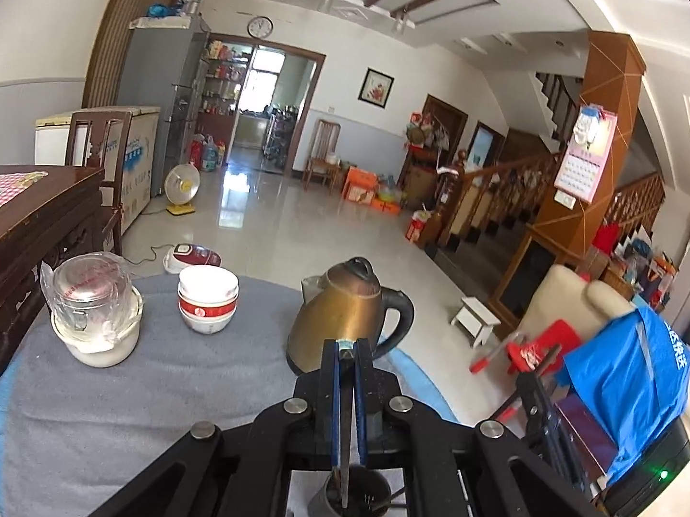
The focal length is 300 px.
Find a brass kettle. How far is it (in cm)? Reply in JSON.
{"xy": [342, 317], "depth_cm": 45.9}
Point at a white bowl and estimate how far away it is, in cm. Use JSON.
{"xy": [106, 354], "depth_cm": 34.6}
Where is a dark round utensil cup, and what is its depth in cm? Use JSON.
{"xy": [327, 511], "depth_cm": 25.0}
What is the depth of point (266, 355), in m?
0.540
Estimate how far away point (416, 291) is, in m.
2.345
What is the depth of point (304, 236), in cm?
264.9
